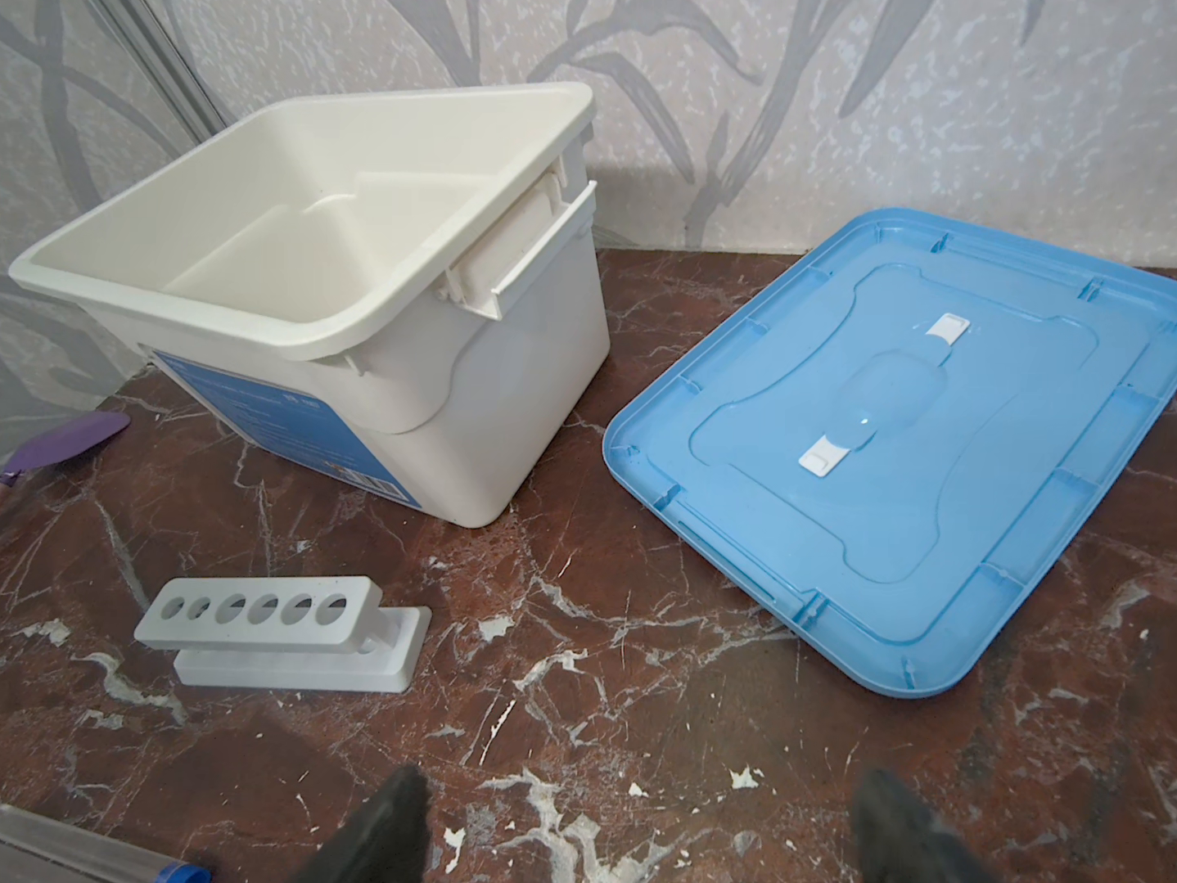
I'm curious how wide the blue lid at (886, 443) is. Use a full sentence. From the image, the width of the blue lid at (886, 443) is estimated at 256 millimetres.
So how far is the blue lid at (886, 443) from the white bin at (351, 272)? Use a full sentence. The blue lid at (886, 443) and the white bin at (351, 272) sit about 492 millimetres from each other.
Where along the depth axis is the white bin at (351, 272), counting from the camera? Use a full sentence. In camera coordinates, the white bin at (351, 272) has a depth of 528 millimetres.
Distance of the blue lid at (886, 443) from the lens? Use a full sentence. Looking through the camera, the blue lid at (886, 443) is about 339 millimetres away.
